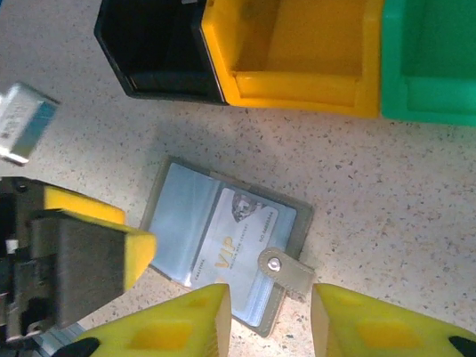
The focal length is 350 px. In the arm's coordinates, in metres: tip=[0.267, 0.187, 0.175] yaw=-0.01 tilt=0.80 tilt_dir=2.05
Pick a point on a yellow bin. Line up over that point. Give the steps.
Yellow bin: pixel (288, 48)
Where the gripper would land: (376, 269)
Gap right in the image: about -0.055 m
Gap up in the image: about 0.177 m
Image right, in the arm's axes = (cos(yaw), sin(yaw)) = (cos(-0.01), sin(-0.01)) = (1.000, -0.010)
Image up, in the arm's axes = (-sin(yaw), cos(yaw)) = (0.010, 1.000)
Move = gap right * image right + gap up * image up = -0.055 * (1.000, -0.010) + 0.177 * (0.010, 1.000) = (-0.053, 0.178) m
New position = tip + move = (0.267, 0.187) + (-0.053, 0.178) = (0.214, 0.365) m
Distance to move = sqrt((-0.053)^2 + 0.178^2) = 0.186 m
Lined up already (within 0.02 m)? 0.186 >= 0.02, so no
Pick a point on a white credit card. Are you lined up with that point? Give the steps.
White credit card: pixel (241, 225)
Where the gripper would land: (376, 269)
Gap right in the image: about -0.101 m
Gap up in the image: about 0.034 m
Image right, in the arm's axes = (cos(yaw), sin(yaw)) = (cos(-0.01), sin(-0.01)) = (1.000, -0.010)
Image up, in the arm's axes = (-sin(yaw), cos(yaw)) = (0.010, 1.000)
Move = gap right * image right + gap up * image up = -0.101 * (1.000, -0.010) + 0.034 * (0.010, 1.000) = (-0.101, 0.035) m
New position = tip + move = (0.267, 0.187) + (-0.101, 0.035) = (0.166, 0.222) m
Distance to move = sqrt((-0.101)^2 + 0.035^2) = 0.107 m
Lined up (within 0.02 m)? 0.107 >= 0.02, so no
